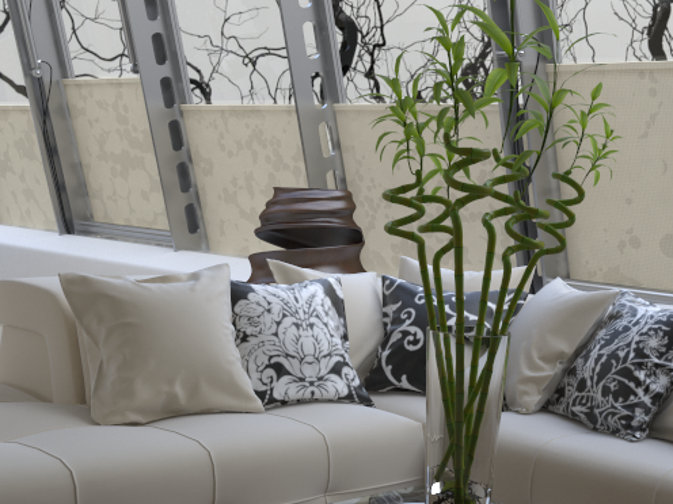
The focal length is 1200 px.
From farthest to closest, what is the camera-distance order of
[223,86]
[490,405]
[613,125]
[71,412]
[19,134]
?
[19,134], [223,86], [613,125], [71,412], [490,405]

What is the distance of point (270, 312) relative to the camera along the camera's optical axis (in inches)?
168

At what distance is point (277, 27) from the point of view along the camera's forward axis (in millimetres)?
7459

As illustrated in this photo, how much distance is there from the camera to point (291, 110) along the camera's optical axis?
7.48 metres

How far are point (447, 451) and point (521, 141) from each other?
348cm

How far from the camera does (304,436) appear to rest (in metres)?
3.84

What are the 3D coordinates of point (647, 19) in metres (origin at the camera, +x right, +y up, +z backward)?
(1.45, 1.08, -5.54)

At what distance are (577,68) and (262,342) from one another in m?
2.46

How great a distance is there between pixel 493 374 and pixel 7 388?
2127 mm

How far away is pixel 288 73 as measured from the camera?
7.51 meters

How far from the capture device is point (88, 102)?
30.0 ft

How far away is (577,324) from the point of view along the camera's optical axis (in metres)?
4.30

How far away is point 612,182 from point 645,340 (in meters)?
1.97

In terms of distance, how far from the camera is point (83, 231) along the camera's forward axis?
31.5ft

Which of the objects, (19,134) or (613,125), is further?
(19,134)

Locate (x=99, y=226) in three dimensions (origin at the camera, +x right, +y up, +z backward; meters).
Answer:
(-1.82, 0.19, -9.39)

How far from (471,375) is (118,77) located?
6.45 metres

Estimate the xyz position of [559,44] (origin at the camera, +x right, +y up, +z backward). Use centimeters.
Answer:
(111, 103, -595)

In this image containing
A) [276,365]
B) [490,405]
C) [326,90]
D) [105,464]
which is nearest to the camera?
[490,405]

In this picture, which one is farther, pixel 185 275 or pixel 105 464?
pixel 185 275

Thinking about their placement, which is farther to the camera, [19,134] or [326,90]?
[19,134]

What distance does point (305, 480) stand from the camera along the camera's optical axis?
3.80 metres

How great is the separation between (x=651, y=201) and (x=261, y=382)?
8.11 feet
